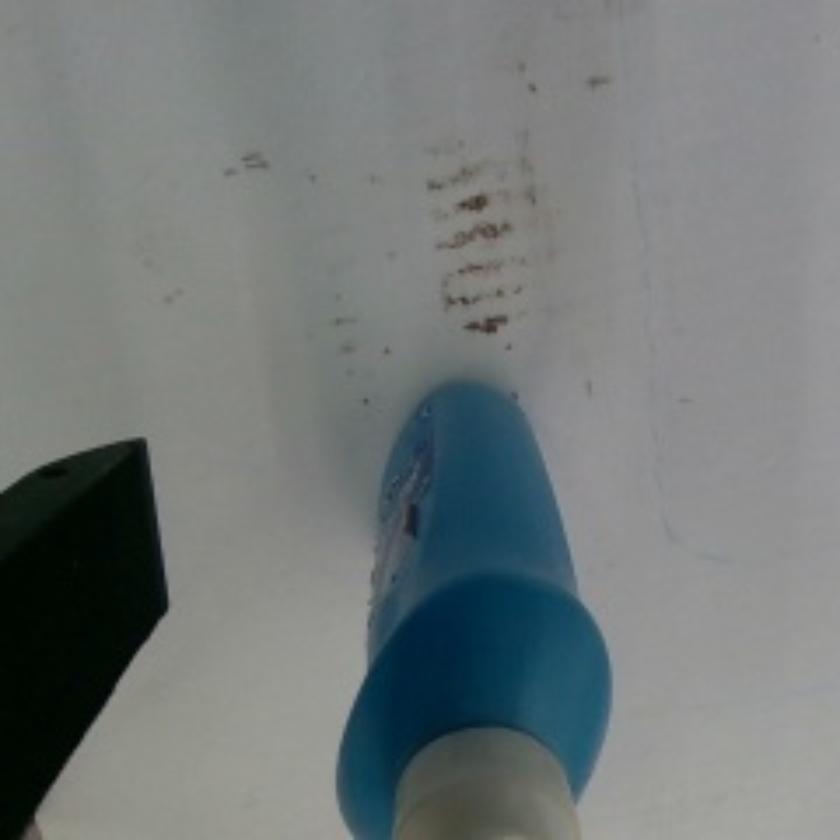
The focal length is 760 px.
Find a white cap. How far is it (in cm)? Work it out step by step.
Position in the image: (484, 789)
Edge pixels: (400, 784), (565, 784)
Span in the image = 565 - 400 = 165 px
Real span: about 3.0 cm
Depth = focal length * real span / span in the image = 760 * 3.0 / 165 = 13.8 cm
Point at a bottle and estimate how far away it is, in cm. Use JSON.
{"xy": [474, 729], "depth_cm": 14.2}
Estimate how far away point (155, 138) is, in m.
0.271
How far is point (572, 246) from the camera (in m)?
0.287
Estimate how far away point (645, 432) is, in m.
0.309
